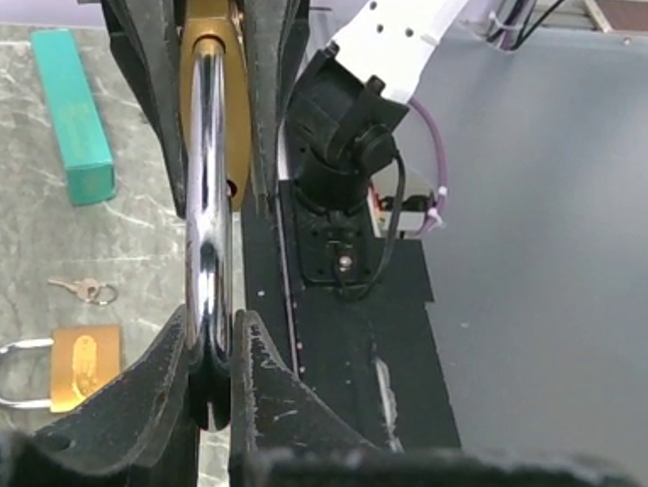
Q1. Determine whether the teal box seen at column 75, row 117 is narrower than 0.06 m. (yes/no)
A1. Yes.

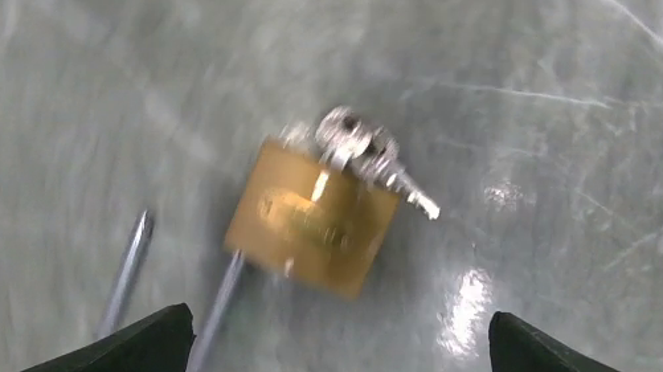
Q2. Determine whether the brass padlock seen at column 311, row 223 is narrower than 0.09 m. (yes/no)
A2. Yes.

